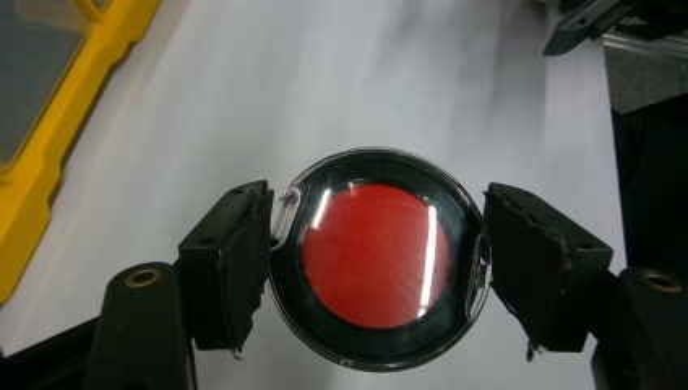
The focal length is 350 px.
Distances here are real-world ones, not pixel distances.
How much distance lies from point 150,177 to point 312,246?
0.18m

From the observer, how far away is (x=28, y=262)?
201mm

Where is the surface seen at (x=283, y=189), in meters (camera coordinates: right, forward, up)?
(-0.039, 0.223, 0.004)

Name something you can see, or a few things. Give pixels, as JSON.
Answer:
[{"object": "clear case", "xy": [374, 257]}]

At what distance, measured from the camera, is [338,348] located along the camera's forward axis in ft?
0.26

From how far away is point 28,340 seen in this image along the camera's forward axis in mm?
187

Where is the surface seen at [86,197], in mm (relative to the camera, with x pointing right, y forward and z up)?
(-160, 217, -1)

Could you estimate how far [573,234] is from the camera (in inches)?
2.61

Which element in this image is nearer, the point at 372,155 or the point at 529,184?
the point at 372,155

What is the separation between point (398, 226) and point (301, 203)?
0.98 inches

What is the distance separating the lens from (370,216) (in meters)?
0.09

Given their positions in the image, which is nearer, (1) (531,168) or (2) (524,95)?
(1) (531,168)

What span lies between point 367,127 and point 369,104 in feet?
0.06

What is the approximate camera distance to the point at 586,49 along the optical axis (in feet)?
0.90

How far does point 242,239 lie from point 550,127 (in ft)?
0.82

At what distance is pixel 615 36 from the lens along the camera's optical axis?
1.10 m

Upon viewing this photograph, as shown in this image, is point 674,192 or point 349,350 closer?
point 349,350

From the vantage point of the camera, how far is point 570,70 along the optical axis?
267 mm
